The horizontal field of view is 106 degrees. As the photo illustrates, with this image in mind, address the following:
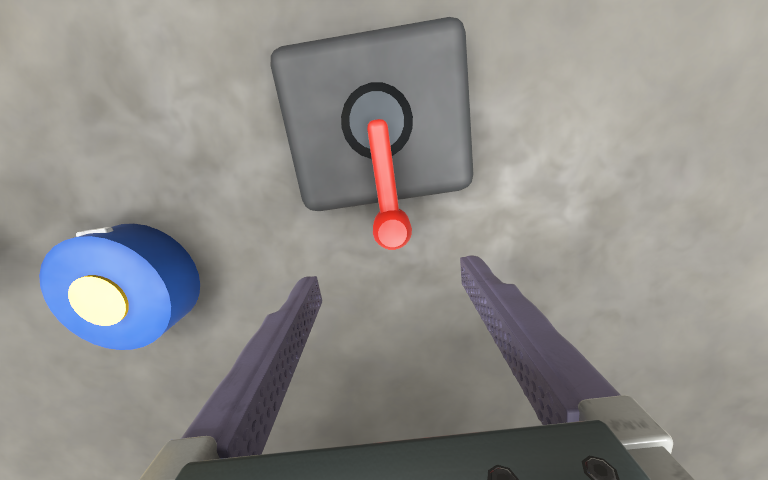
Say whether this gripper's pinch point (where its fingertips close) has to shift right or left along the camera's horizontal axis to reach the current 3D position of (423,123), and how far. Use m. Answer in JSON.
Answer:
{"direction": "right", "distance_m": 0.025}

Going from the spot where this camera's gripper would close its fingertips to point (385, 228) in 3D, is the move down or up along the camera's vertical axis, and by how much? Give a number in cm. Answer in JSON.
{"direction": "up", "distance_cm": 3.1}

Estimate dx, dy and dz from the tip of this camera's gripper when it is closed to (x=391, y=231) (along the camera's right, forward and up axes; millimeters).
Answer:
(2, 34, 29)

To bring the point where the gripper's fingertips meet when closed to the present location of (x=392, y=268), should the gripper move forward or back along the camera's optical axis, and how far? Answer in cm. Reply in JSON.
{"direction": "forward", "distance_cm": 10.7}

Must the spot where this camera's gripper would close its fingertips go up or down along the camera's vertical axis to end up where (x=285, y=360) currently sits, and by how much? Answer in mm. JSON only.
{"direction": "down", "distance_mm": 22}

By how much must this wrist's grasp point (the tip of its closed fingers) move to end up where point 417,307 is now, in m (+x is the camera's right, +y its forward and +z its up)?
(0.030, 0.119, -0.044)

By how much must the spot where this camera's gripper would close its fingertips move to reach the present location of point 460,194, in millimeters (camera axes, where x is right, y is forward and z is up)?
(63, 86, 62)

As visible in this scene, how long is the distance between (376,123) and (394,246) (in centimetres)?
8.3

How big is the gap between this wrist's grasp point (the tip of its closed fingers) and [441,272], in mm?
120

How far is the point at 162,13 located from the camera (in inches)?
8.39

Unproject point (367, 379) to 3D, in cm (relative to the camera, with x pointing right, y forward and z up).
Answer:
(-1.8, 31.2, -15.0)

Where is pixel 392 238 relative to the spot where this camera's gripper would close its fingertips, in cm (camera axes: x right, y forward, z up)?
(0.3, 3.5, 2.4)

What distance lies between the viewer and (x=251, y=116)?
234mm

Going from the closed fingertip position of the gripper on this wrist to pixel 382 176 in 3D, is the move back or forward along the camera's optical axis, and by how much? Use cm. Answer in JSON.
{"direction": "forward", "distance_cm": 3.4}

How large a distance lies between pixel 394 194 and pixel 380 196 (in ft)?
0.03

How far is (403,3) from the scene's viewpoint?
211 mm

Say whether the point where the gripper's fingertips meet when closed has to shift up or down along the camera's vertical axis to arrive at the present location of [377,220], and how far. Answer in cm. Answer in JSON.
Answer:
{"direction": "up", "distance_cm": 3.6}

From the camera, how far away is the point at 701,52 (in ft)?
0.72

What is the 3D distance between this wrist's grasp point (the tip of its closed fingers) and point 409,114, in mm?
119
